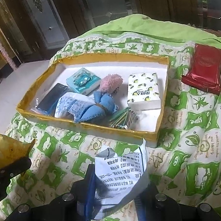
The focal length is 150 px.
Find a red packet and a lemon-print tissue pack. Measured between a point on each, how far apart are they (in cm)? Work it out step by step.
Red packet: at (204, 71), depth ≈ 23.1 cm
Lemon-print tissue pack: at (145, 90), depth ≈ 23.5 cm
Gap across the image ≈ 13.3 cm
Depth gap = 23.5 - 23.1 = 0.4 cm
Total distance = sqrt(gap across the image^2 + depth gap^2) = sqrt(13.3^2 + 0.4^2) = 13.3 cm
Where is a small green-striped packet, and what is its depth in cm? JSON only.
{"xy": [121, 120], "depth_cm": 22.3}
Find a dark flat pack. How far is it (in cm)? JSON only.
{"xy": [52, 99], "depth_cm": 28.4}
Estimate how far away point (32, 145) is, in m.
0.202
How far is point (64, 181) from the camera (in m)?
0.211
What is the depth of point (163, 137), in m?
0.211
